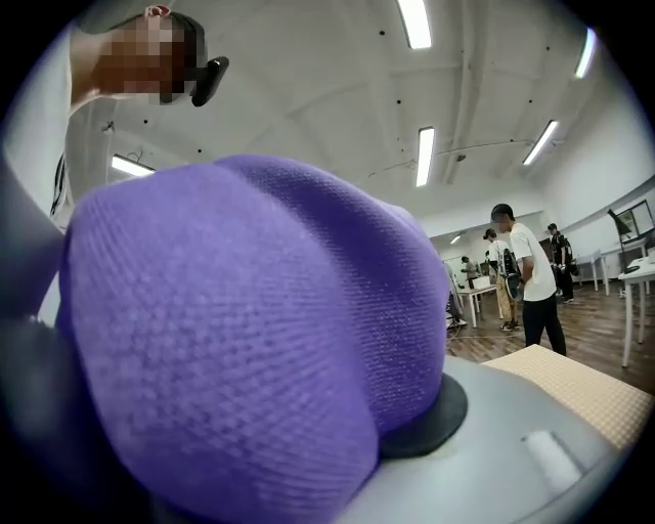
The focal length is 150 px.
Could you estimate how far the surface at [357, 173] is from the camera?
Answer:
Estimated at 120.7 in.
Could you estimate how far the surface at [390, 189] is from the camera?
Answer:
Estimated at 139.1 in.
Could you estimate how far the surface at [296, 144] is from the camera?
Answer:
Estimated at 86.9 in.
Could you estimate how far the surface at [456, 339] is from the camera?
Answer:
Estimated at 79.6 in.
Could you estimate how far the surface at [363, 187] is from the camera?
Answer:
Estimated at 137.8 in.
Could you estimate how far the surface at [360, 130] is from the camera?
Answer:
Estimated at 81.1 in.
